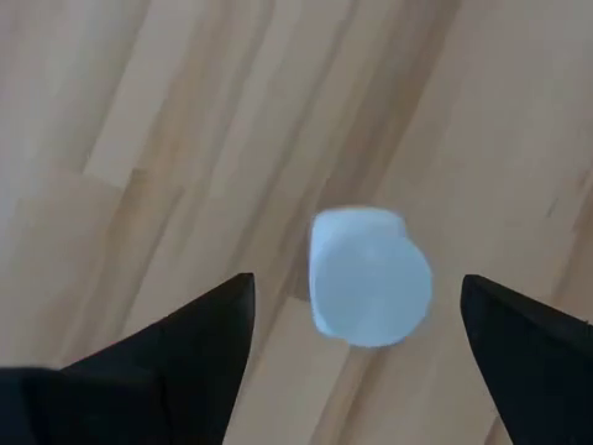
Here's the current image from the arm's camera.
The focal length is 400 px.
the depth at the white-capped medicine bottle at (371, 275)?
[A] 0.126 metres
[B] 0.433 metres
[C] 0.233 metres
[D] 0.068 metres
A
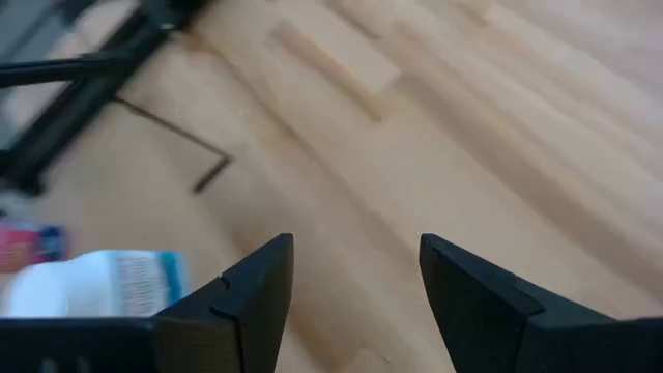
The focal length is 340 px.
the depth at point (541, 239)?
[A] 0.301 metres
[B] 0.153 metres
A
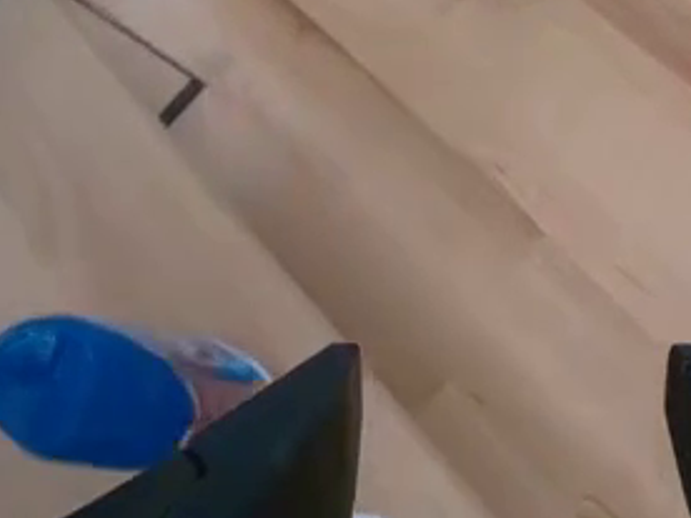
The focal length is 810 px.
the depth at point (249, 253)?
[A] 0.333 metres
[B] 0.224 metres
A
